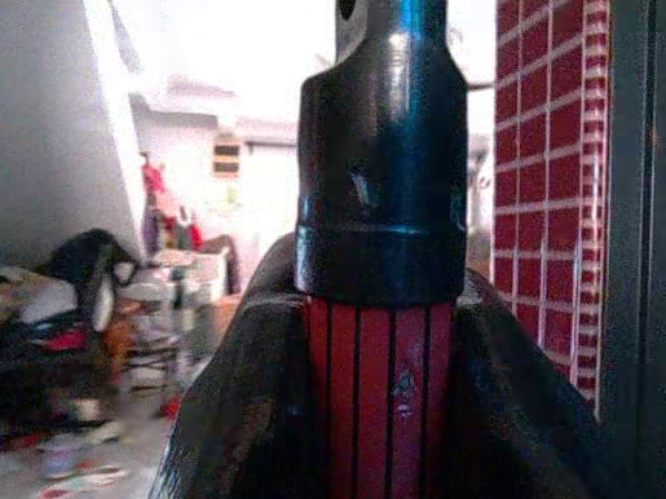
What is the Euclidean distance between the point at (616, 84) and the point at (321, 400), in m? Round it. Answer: 0.47 m
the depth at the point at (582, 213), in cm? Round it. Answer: 45 cm
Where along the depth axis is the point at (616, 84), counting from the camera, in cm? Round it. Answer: 44 cm
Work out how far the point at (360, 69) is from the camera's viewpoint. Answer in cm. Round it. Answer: 6 cm
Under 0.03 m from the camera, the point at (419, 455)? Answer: no
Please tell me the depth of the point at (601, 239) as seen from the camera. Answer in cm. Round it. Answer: 44 cm
